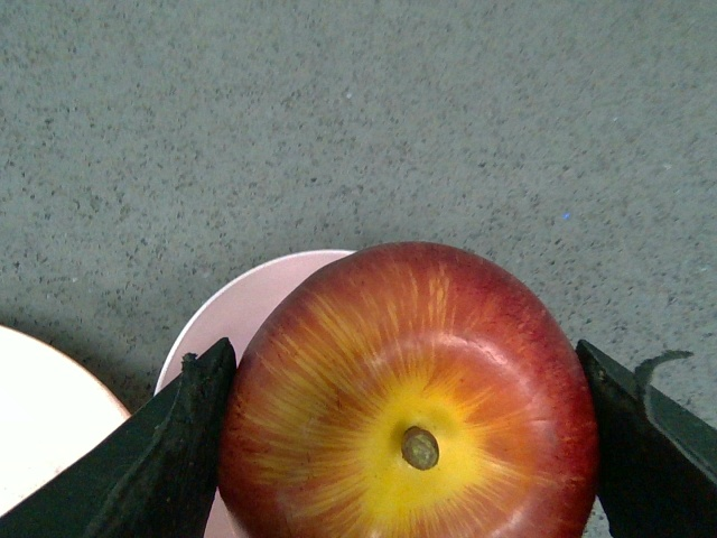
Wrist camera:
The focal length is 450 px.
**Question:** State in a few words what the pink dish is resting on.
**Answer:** a speckled grey surface

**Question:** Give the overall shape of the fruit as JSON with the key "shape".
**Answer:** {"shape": "round"}

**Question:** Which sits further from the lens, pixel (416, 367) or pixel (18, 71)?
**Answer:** Pixel (18, 71).

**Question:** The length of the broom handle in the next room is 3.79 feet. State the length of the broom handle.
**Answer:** 3.79 feet

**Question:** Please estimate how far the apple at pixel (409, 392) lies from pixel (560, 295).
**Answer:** 177 mm.

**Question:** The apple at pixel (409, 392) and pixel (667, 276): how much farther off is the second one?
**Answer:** 161 mm.

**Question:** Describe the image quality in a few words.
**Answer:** slightly grainy and soft

